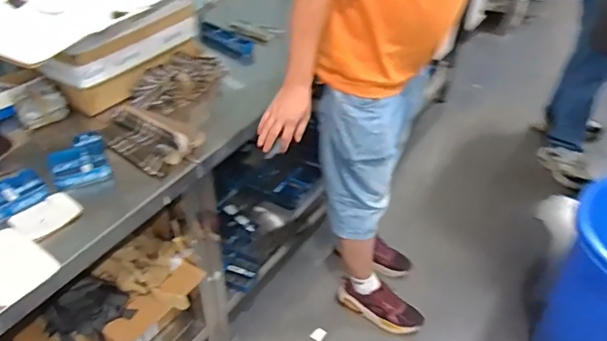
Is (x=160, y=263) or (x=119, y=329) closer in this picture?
(x=119, y=329)

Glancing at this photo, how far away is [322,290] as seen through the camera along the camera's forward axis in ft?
6.010

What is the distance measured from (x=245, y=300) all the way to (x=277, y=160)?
691mm

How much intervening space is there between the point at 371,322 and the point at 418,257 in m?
0.378

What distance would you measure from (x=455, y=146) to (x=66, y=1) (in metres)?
1.981

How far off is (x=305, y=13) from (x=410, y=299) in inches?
40.93

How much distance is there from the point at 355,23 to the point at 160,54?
2.026ft

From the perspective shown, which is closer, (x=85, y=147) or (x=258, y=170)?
(x=85, y=147)

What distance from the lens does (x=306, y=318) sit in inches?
67.91

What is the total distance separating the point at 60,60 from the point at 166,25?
37.9cm

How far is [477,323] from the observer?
5.463 feet

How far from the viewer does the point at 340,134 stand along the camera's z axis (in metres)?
1.416

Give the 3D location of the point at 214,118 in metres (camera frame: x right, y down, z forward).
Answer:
(-0.306, -0.169, 1.639)

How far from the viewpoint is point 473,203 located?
2381 millimetres

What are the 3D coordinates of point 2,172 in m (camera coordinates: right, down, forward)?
(-0.798, 0.002, 1.184)

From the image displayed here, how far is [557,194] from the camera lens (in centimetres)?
231.8

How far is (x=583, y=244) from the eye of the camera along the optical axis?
130.4 cm

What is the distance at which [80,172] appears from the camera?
3.565ft

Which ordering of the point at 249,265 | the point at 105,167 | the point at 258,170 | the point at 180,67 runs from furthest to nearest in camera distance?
the point at 258,170 > the point at 249,265 > the point at 180,67 > the point at 105,167

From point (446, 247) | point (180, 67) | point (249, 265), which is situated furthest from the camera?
point (446, 247)

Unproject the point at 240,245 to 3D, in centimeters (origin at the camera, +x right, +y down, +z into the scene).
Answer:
(-23.7, 28.0, 178.0)

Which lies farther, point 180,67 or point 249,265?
point 249,265

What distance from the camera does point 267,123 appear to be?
1248 millimetres
